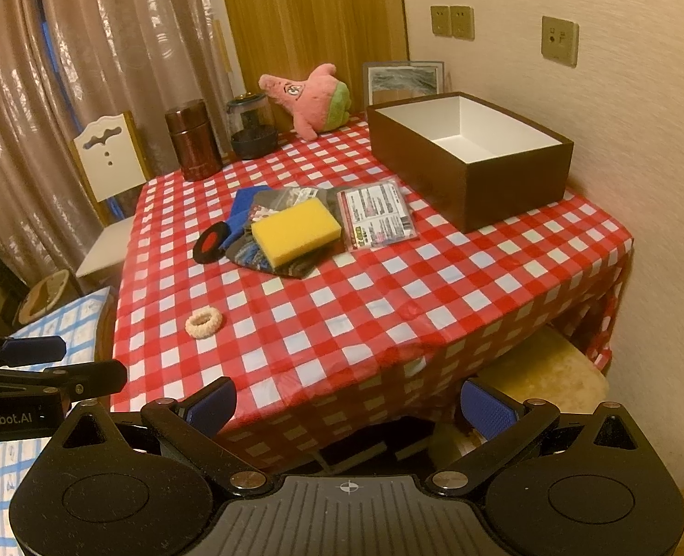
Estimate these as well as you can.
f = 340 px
> Work out whether the open brown box at (470, 149) or the desk at (396, 302) is the more distant one.
the open brown box
> What is the depth value of the dark folded cloth at (294, 268)? A rough figure will do.
19 inches
> From where the camera stands, is the printed plastic packet at (377, 216) or the pink plush at (315, 99) closer?
the printed plastic packet
> camera to pixel (75, 236) longer than camera to the yellow sponge at (295, 230)?
yes
> which is nearer, pixel (137, 390) or pixel (264, 248)
pixel (137, 390)
